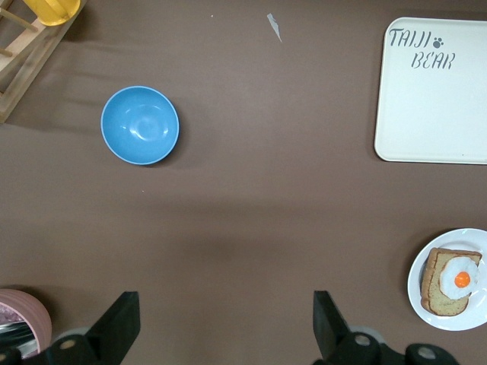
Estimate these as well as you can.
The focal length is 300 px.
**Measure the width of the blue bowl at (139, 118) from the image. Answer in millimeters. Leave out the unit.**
133

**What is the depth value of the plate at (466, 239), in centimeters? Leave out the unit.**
58.7

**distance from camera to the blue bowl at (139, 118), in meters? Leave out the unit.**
0.541

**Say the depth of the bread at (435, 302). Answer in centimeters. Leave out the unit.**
58.9

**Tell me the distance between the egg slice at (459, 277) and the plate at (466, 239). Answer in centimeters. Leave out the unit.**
7.7

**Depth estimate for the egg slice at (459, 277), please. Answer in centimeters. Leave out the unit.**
58.1

